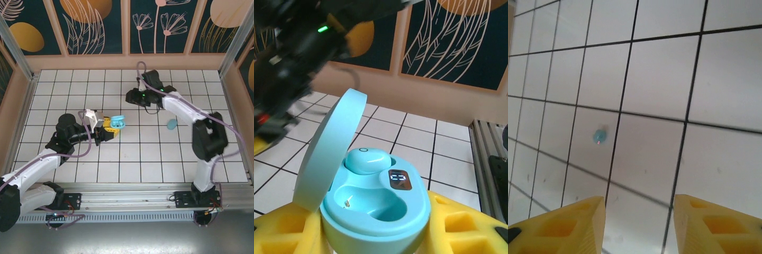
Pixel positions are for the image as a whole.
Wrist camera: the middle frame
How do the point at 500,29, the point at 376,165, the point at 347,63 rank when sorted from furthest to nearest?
the point at 347,63 > the point at 500,29 > the point at 376,165

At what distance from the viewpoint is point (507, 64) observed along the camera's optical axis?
637 millimetres

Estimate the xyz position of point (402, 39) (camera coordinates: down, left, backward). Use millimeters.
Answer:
(-281, -68, -680)

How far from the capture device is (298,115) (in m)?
0.61

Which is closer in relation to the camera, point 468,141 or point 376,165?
point 376,165

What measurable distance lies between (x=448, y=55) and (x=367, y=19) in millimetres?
536

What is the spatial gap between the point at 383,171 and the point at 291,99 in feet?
0.55

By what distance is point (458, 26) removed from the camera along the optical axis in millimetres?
624

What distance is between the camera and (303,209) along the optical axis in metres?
0.07

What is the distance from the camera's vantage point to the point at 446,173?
0.48m

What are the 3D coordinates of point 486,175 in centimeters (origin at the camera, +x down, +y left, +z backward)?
(10.7, -23.0, -46.9)

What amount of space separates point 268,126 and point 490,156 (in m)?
0.52

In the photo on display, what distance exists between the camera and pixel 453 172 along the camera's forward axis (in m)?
0.48

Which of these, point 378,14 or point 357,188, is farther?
point 378,14

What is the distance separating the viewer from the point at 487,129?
0.69 metres

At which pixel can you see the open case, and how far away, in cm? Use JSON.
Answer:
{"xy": [376, 209], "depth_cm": 7.2}

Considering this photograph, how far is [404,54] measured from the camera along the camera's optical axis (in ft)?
2.29
